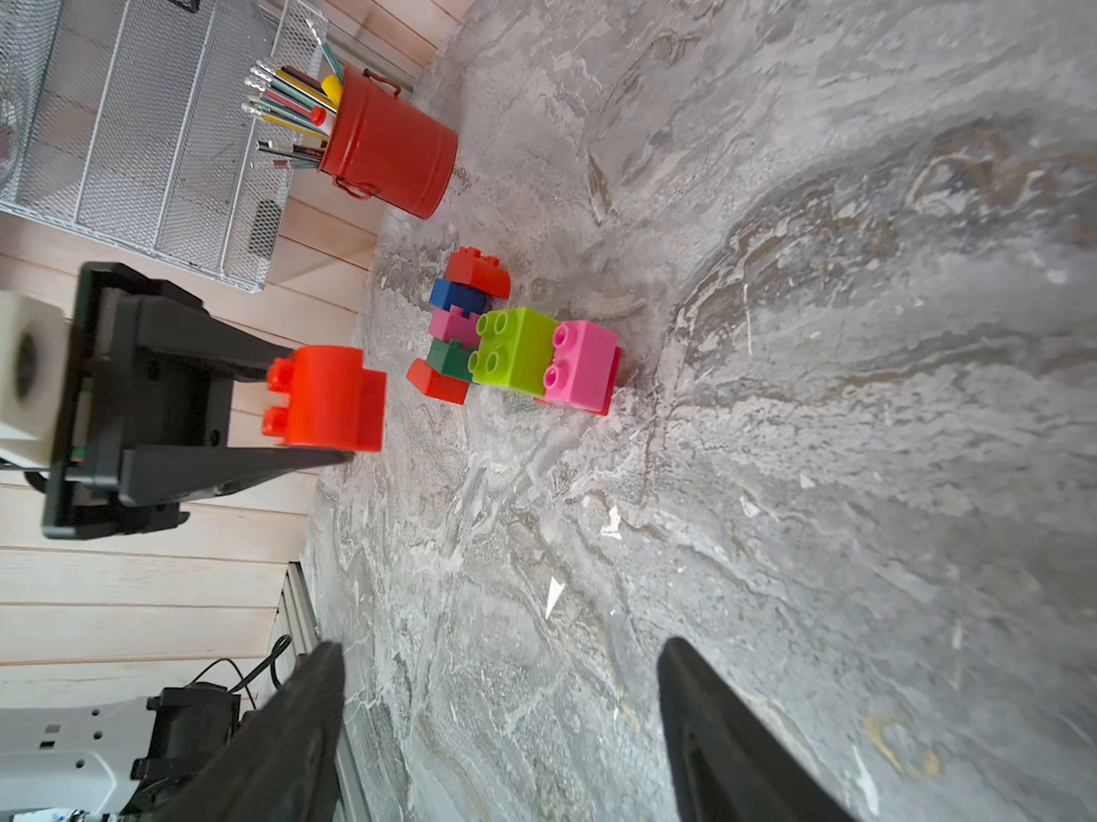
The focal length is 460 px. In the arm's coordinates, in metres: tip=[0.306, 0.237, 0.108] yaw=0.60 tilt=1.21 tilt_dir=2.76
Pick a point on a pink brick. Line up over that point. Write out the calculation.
Pink brick: at (579, 386)
Going straight down, the gripper lands at: (760, 657)
Offset right in the picture ≈ -0.034 m
Offset up in the picture ≈ 0.091 m
Picture right, in the arm's axes = (cos(yaw), sin(yaw)) = (cos(0.60), sin(0.60)) = (0.825, 0.565)
Picture up, in the arm's axes = (-sin(yaw), cos(yaw)) = (-0.565, 0.825)
Move = offset right × picture right + offset up × picture up = -0.034 × (0.825, 0.565) + 0.091 × (-0.565, 0.825) = (-0.079, 0.056) m
Target = tip + move = (0.306, 0.237) + (-0.079, 0.056) = (0.227, 0.293) m
Distance to move = √((-0.079)² + 0.056²) = 0.097 m
Lined up to begin with (within 0.02 m)? 0.097 ≥ 0.02, so no
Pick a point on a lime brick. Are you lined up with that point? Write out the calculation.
Lime brick: at (514, 355)
Going straight down, the gripper lands at: (760, 657)
Offset right in the picture ≈ -0.046 m
Offset up in the picture ≈ 0.103 m
Picture right, in the arm's axes = (cos(yaw), sin(yaw)) = (cos(0.60), sin(0.60)) = (0.825, 0.565)
Picture up, in the arm's axes = (-sin(yaw), cos(yaw)) = (-0.565, 0.825)
Move = offset right × picture right + offset up × picture up = -0.046 × (0.825, 0.565) + 0.103 × (-0.565, 0.825) = (-0.096, 0.059) m
Target = tip + move = (0.306, 0.237) + (-0.096, 0.059) = (0.210, 0.296) m
Distance to move = √((-0.096)² + 0.059²) = 0.113 m
Lined up (within 0.02 m)? 0.113 ≥ 0.02, so no
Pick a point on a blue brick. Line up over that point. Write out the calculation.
Blue brick: at (450, 295)
Going straight down, the gripper lands at: (760, 657)
Offset right in the picture ≈ -0.158 m
Offset up in the picture ≈ 0.211 m
Picture right, in the arm's axes = (cos(yaw), sin(yaw)) = (cos(0.60), sin(0.60)) = (0.825, 0.565)
Picture up, in the arm's axes = (-sin(yaw), cos(yaw)) = (-0.565, 0.825)
Move = offset right × picture right + offset up × picture up = -0.158 × (0.825, 0.565) + 0.211 × (-0.565, 0.825) = (-0.250, 0.085) m
Target = tip + move = (0.306, 0.237) + (-0.250, 0.085) = (0.056, 0.322) m
Distance to move = √((-0.250)² + 0.085²) = 0.264 m
Lined up to begin with (within 0.02 m)? 0.264 ≥ 0.02, so no
